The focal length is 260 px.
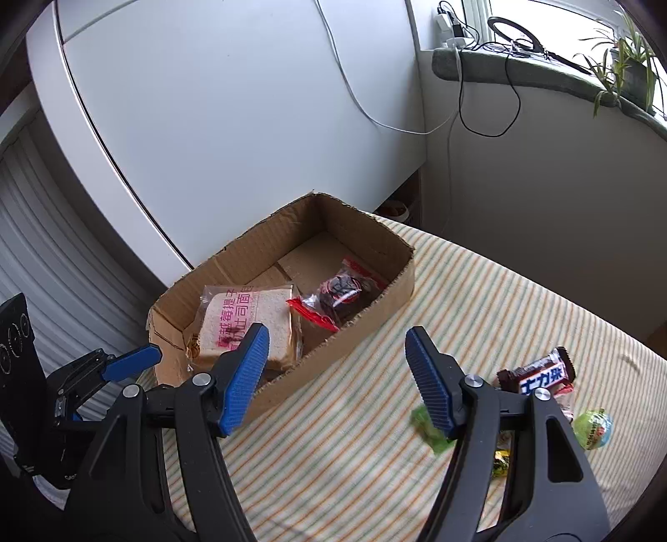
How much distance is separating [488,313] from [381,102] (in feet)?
1.371

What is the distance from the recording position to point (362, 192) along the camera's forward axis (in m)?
0.498

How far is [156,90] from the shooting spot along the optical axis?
170 mm

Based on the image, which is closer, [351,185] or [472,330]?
[472,330]

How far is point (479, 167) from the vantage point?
0.523 m

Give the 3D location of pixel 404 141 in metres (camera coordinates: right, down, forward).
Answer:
(0.161, -0.282, 0.531)

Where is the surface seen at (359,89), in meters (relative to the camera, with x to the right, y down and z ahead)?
(0.042, -0.302, 0.370)

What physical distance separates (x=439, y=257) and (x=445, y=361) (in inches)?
8.13

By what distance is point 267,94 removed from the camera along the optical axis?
26.8 cm

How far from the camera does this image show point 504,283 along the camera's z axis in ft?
0.752

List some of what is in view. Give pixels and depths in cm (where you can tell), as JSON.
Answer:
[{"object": "green wrapped candy", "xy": [432, 430]}, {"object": "dark cake", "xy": [340, 292], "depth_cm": 24.2}, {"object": "round green-and-blue candy", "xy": [592, 427]}, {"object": "striped cloth", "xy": [480, 300], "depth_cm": 22.6}]

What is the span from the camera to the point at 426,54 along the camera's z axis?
0.411 m

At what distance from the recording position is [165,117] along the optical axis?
19.4 centimetres

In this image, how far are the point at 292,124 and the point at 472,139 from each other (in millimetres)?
428

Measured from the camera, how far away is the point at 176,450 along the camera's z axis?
0.180 m

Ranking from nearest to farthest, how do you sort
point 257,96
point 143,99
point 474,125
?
point 143,99, point 257,96, point 474,125

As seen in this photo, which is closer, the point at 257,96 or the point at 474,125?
the point at 257,96

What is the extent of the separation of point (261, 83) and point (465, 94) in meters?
0.440
